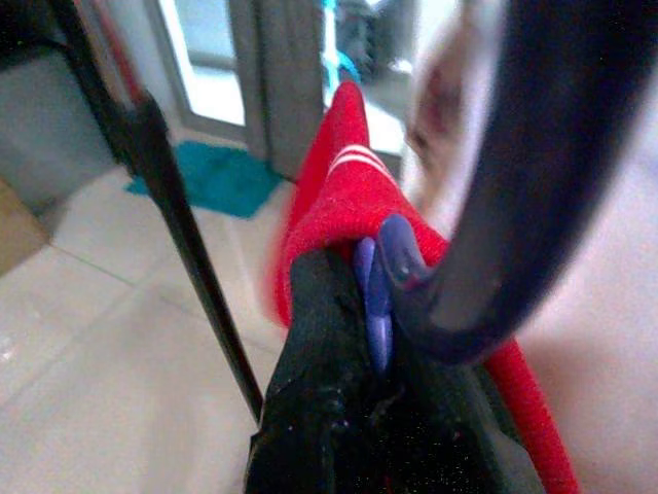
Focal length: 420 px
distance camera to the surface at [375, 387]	0.063 meters
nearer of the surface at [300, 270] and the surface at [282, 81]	the surface at [300, 270]
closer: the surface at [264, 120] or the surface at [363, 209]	the surface at [363, 209]
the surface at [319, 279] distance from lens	0.074 meters
